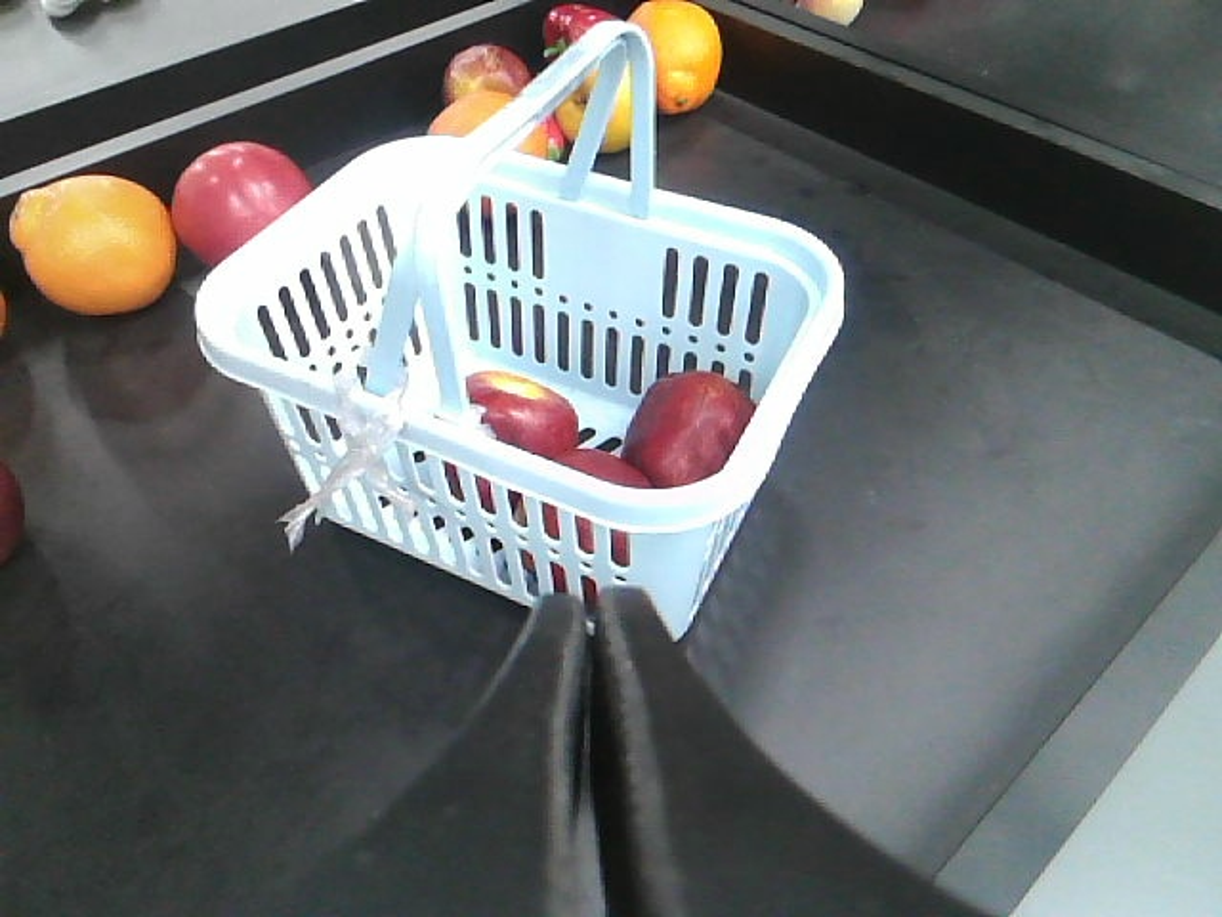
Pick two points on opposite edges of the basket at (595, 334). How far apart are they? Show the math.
True size ≈ 26.5 cm
Opposite edges: (350, 529), (750, 212)
Size in the image = √((750 − 350)² + (529 − 212)²) = 510 px
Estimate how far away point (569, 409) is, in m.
0.492
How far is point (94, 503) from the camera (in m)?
0.543
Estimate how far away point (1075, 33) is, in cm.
93.5
